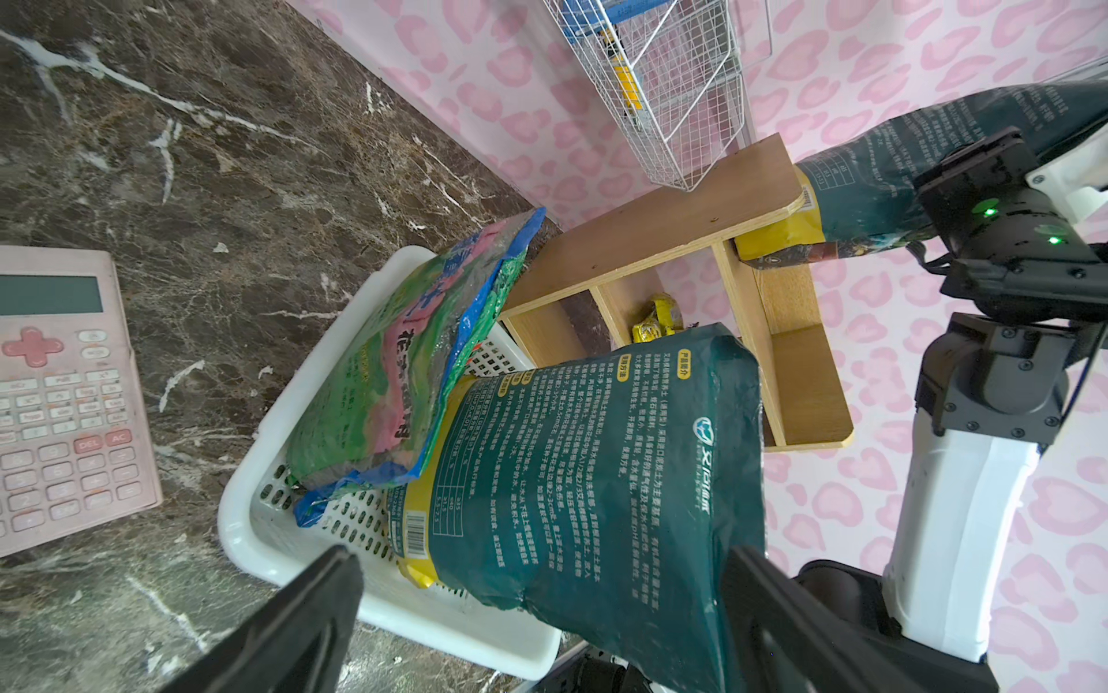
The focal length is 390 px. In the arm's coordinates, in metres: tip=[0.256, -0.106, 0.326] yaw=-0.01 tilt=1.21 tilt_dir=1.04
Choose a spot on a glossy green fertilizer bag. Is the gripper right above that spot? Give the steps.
Glossy green fertilizer bag: at (579, 509)
Where the gripper would land: (232, 562)
Gap right in the image ≈ 0.120 m
Gap up in the image ≈ 0.024 m
Image right, in the arm's axes = (cos(yaw), sin(yaw)) = (cos(-0.01), sin(-0.01)) = (1.000, -0.010)
Image up, in the arm's axes = (-sin(yaw), cos(yaw)) = (0.010, 1.000)
Move = gap right · image right + gap up · image up = 0.120 · (1.000, -0.010) + 0.024 · (0.010, 1.000) = (0.120, 0.023) m
New position = tip + move = (0.256, -0.106) + (0.120, 0.023) = (0.376, -0.083) m
Length of the move = √(0.120² + 0.023²) = 0.122 m
Lined up (within 0.02 m)? 0.122 ≥ 0.02, so no
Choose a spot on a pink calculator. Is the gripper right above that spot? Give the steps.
Pink calculator: at (82, 434)
Where the gripper would land: (232, 562)
Gap right in the image ≈ -0.071 m
Gap up in the image ≈ 0.064 m
Image right, in the arm's axes = (cos(yaw), sin(yaw)) = (cos(-0.01), sin(-0.01)) = (1.000, -0.010)
Image up, in the arm's axes = (-sin(yaw), cos(yaw)) = (0.010, 1.000)
Move = gap right · image right + gap up · image up = -0.071 · (1.000, -0.010) + 0.064 · (0.010, 1.000) = (-0.070, 0.065) m
New position = tip + move = (0.256, -0.106) + (-0.070, 0.065) = (0.186, -0.041) m
Length of the move = √((-0.070)² + 0.065²) = 0.096 m
Lined up (within 0.02 m)? 0.096 ≥ 0.02, so no
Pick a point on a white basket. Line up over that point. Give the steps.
White basket: at (436, 617)
Where the gripper would land: (232, 562)
Gap right in the image ≈ 0.156 m
Gap up in the image ≈ -0.037 m
Image right, in the arm's axes = (cos(yaw), sin(yaw)) = (cos(-0.01), sin(-0.01)) = (1.000, -0.010)
Image up, in the arm's axes = (-sin(yaw), cos(yaw)) = (0.010, 1.000)
Move = gap right · image right + gap up · image up = 0.156 · (1.000, -0.010) + (-0.037) · (0.010, 1.000) = (0.156, -0.039) m
New position = tip + move = (0.256, -0.106) + (0.156, -0.039) = (0.412, -0.145) m
Length of the move = √(0.156² + (-0.039)²) = 0.161 m
Lined up before moving (within 0.02 m)? 0.161 ≥ 0.02, so no
